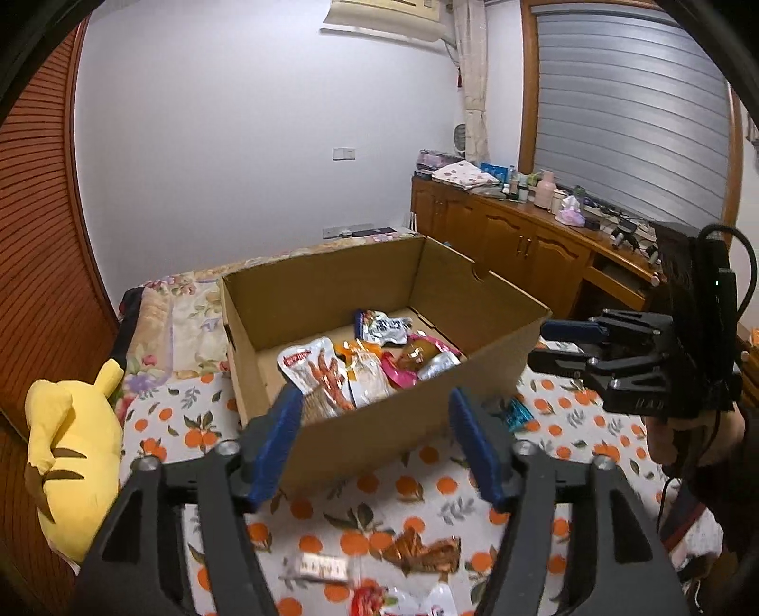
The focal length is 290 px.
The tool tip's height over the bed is 6.6 in.
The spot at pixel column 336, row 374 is 0.8 in above the bed.
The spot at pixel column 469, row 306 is 2.7 in above the bed.
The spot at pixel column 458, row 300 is 2.6 in above the bed.
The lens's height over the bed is 10.6 in.
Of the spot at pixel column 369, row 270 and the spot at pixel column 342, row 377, the spot at pixel column 369, row 270 is higher.
